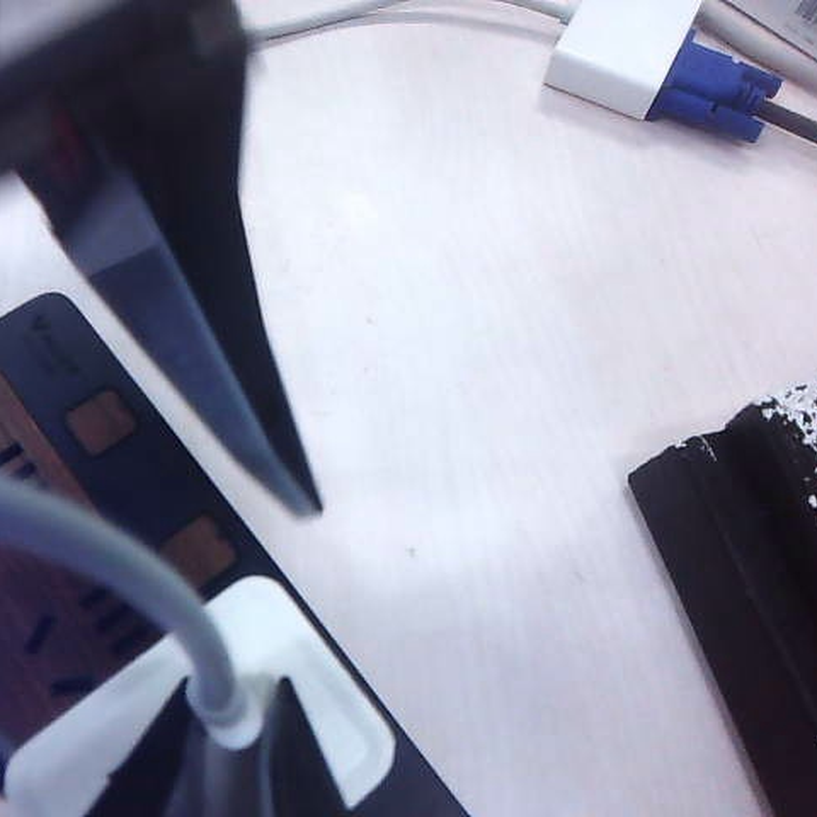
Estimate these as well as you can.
> In the camera's view, which way would the charger at pixel column 264, row 698 need to slide to line up with the strip at pixel column 7, row 586: right or left?
a: right
b: left
b: left
> With x counting up from the image's left edge, would assigning the charger at pixel column 264, row 698's x to the strip at pixel column 7, row 586 by mistake give an x that is too small or too large?
a: too small
b: too large
b: too large
> Towing the charger at pixel column 264, row 698 and the strip at pixel column 7, row 586 away from the lens together, is the strip at pixel column 7, row 586 the trailing one?
a: yes
b: no
b: no
